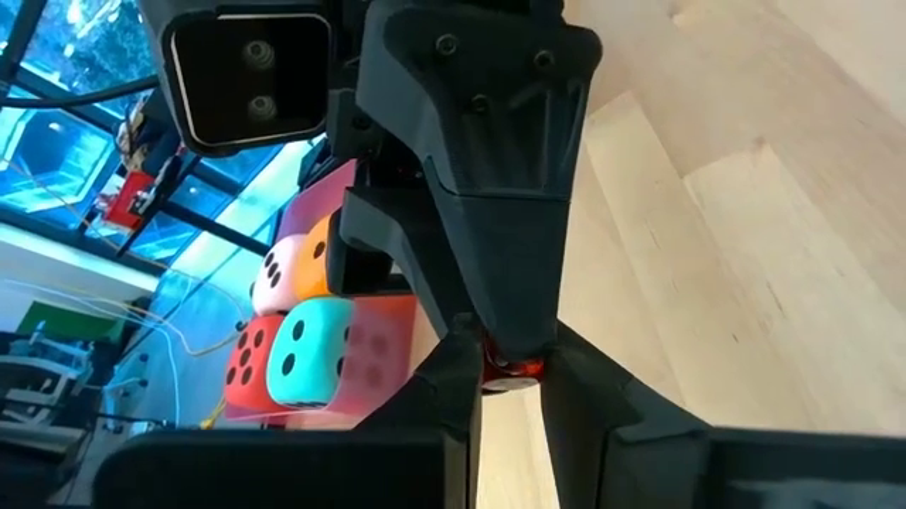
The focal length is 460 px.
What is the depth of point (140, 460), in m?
0.036
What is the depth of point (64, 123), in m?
2.949
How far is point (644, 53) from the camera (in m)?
0.352
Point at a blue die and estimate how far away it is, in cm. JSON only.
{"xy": [313, 332], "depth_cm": 34.7}
